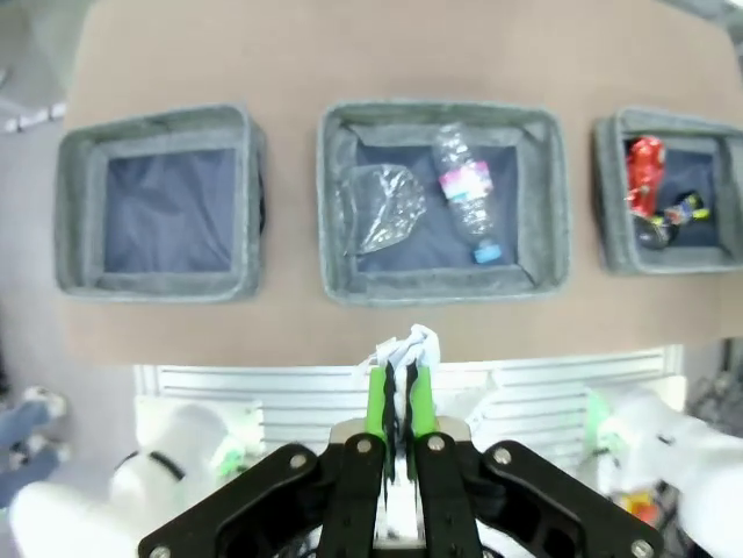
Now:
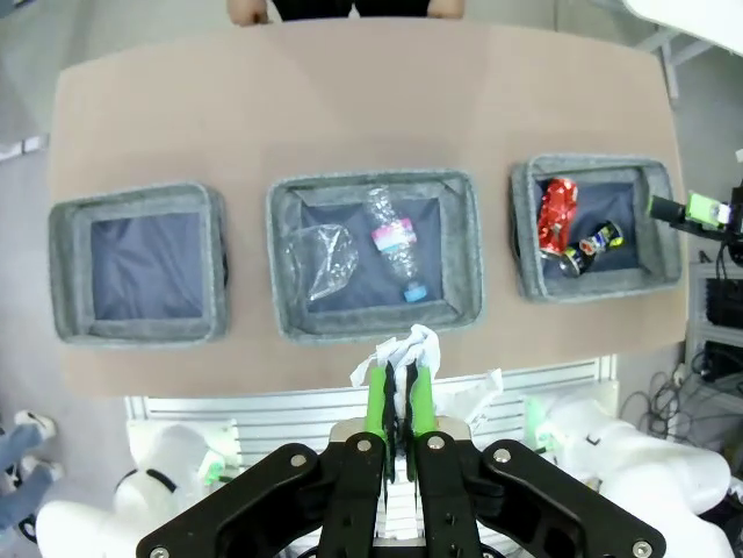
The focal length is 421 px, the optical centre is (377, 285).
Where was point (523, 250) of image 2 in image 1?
[608, 212]
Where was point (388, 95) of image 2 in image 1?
[458, 34]
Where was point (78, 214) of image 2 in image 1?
[94, 150]
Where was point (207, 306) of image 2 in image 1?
[237, 255]
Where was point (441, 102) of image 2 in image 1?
[516, 47]
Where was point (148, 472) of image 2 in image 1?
[151, 456]
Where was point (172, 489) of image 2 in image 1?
[179, 478]
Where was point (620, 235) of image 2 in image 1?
[705, 206]
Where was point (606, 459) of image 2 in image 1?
[682, 461]
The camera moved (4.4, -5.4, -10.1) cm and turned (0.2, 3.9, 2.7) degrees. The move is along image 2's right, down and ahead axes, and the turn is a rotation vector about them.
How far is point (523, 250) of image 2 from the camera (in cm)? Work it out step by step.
In image 1: (608, 212)
Lens distortion: too large to triangulate
Estimated depth ≈ 61.0 cm
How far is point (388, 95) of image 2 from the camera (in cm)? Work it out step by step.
In image 1: (458, 34)
Lens distortion: too large to triangulate
Estimated depth ≈ 61.7 cm
